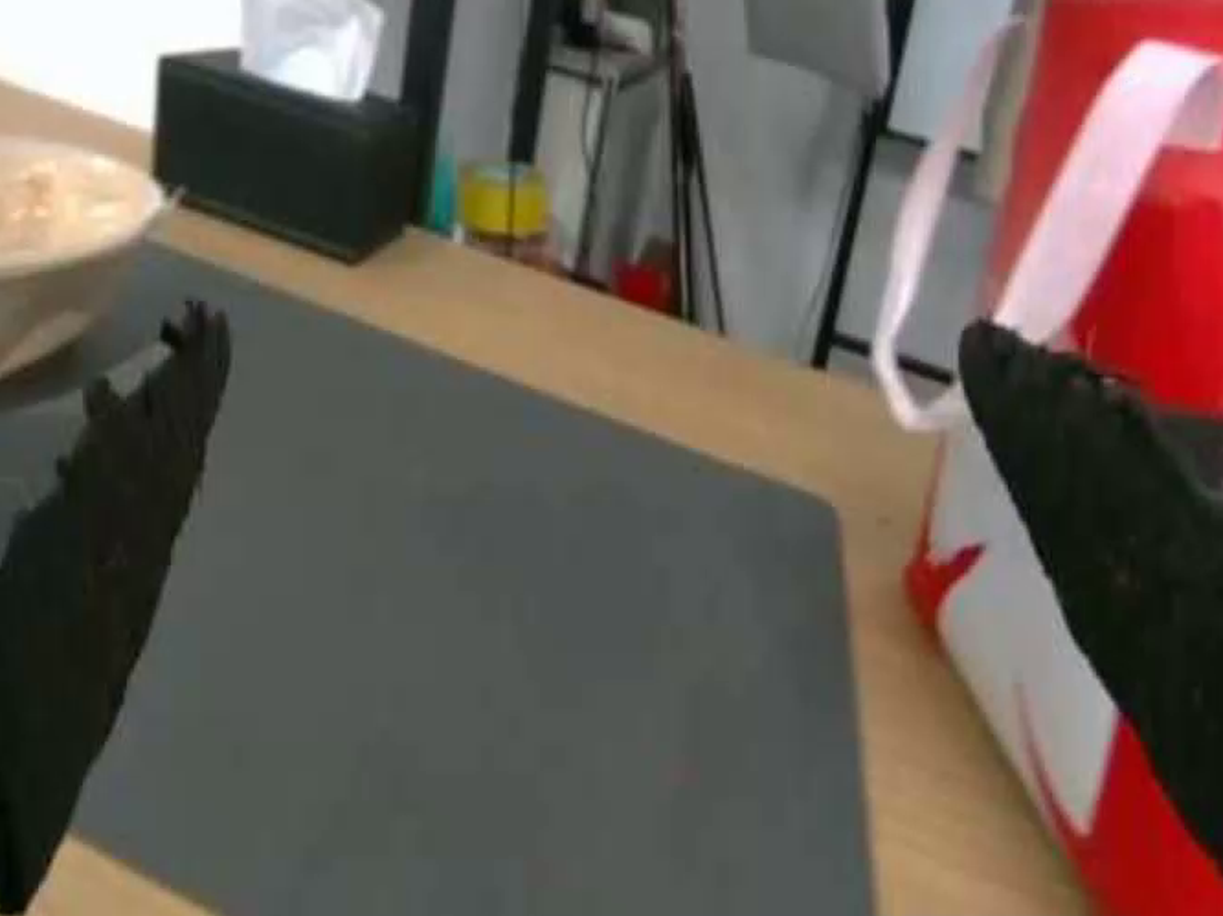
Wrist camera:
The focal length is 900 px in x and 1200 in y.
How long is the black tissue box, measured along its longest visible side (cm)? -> 24.2 cm
